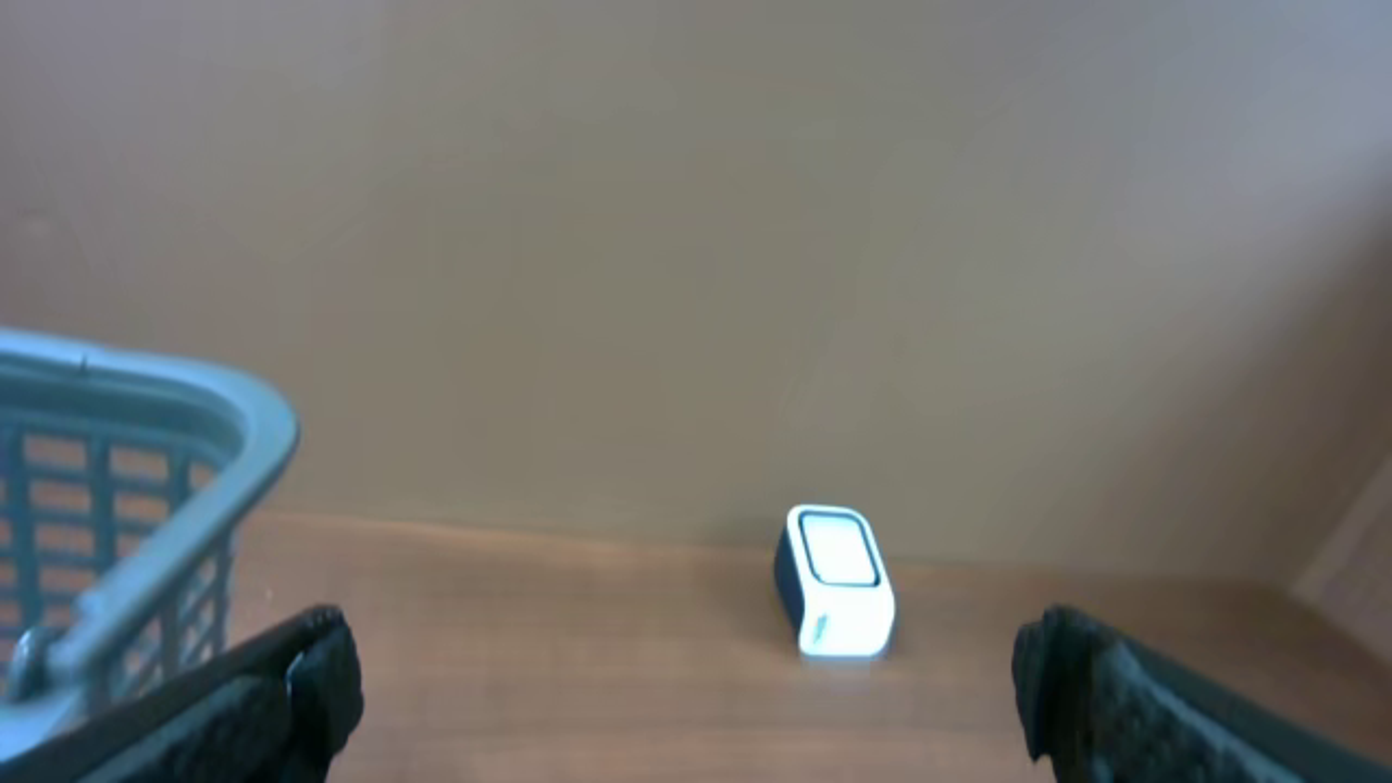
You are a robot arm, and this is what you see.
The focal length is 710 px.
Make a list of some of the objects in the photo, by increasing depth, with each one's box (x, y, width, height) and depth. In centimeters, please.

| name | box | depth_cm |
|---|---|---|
| blue plastic basket | [0, 331, 298, 428] | 30.9 |
| small white and blue box | [774, 505, 122, 154] | 63.3 |

